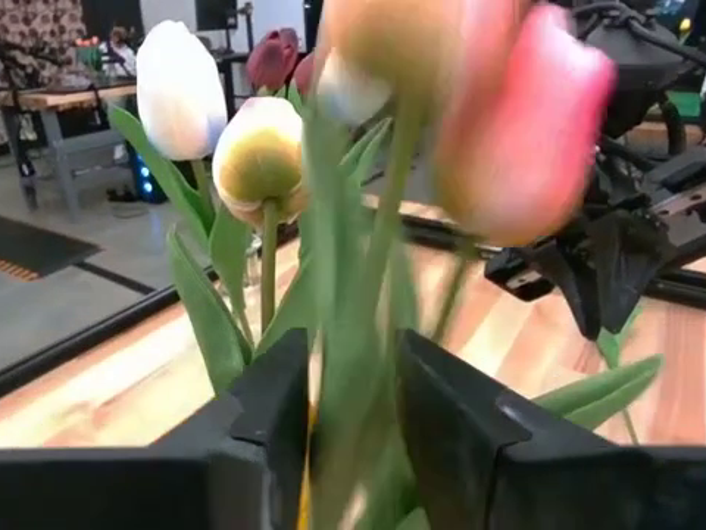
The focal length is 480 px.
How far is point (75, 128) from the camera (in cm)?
336.1
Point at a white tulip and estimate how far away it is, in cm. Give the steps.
Pixel: (181, 102)
Edges: (137, 101), (218, 80)
Size in the image = √((218 − 137)² + (101 − 80)²) = 84 px
Real size ≈ 3.0 cm
Depth = focal length × real size / size in the image = 480 × 3.0 / 84 = 17.1 cm
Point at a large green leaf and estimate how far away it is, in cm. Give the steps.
Pixel: (186, 199)
Edges: (116, 106), (209, 232)
Size in the image = √((209 − 116)² + (232 − 106)²) = 157 px
Real size ≈ 6.3 cm
Depth = focal length × real size / size in the image = 480 × 6.3 / 157 = 19.3 cm
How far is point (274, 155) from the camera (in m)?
0.13
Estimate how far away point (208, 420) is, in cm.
6.5
